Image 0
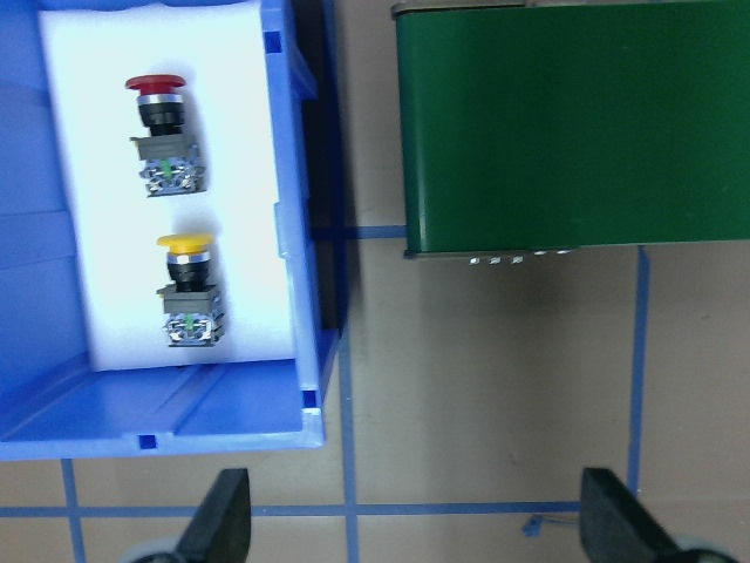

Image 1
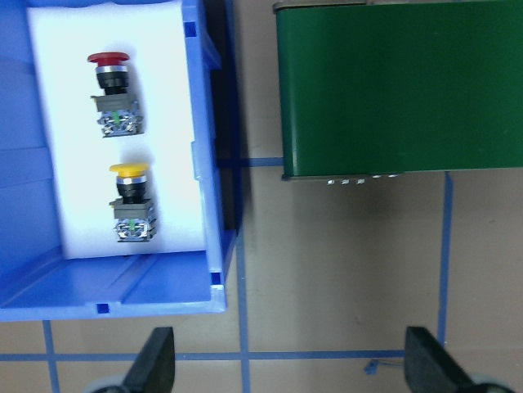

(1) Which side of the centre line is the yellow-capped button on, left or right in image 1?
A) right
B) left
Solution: B)
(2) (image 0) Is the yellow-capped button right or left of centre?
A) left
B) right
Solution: A)
